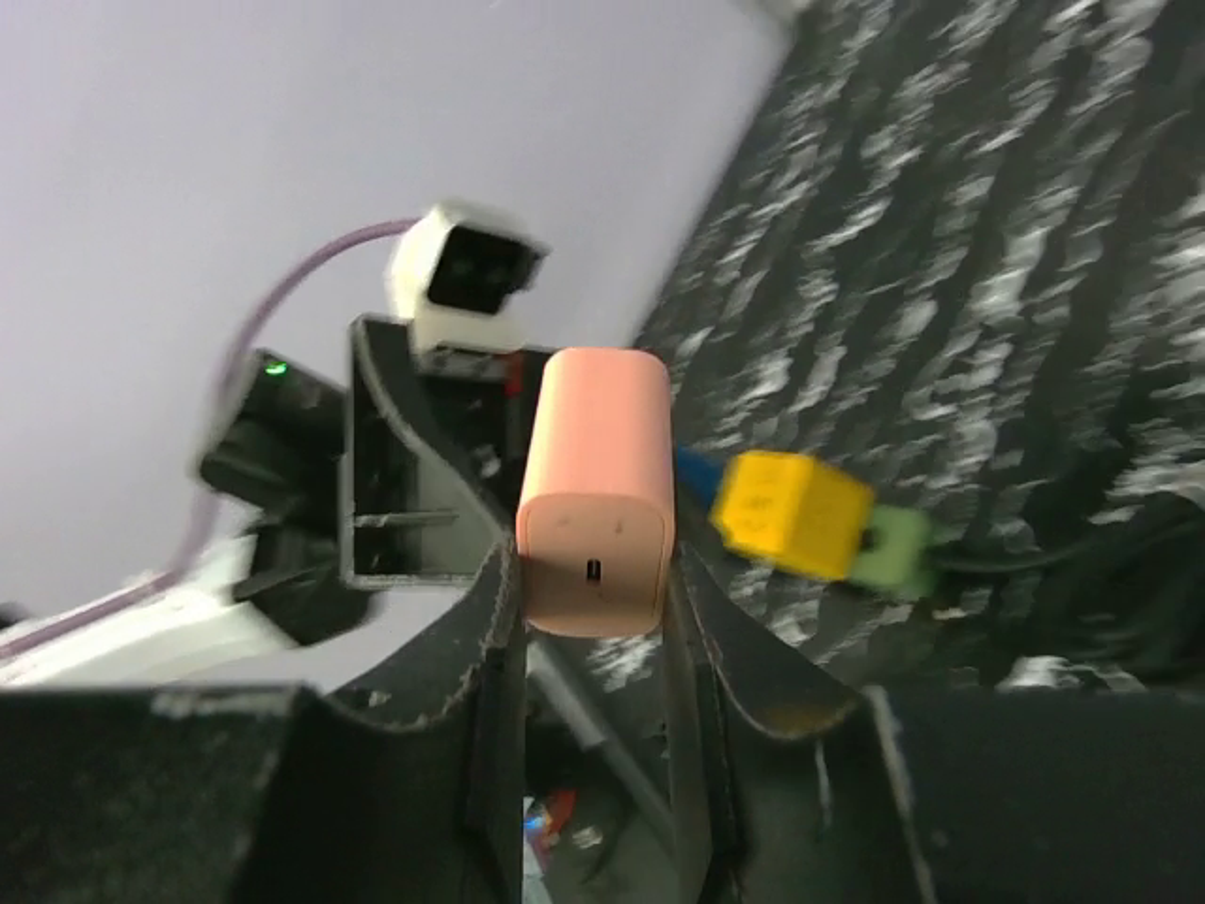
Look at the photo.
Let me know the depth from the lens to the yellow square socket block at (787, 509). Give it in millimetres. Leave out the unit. 416
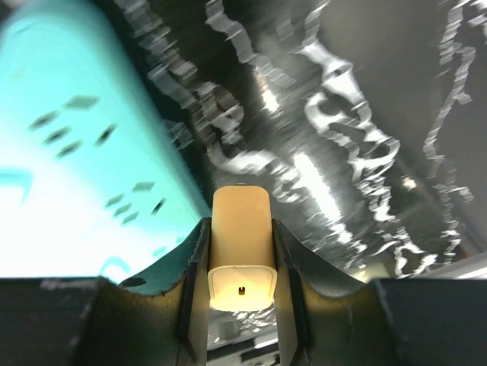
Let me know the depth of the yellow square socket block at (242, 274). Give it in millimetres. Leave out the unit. 116
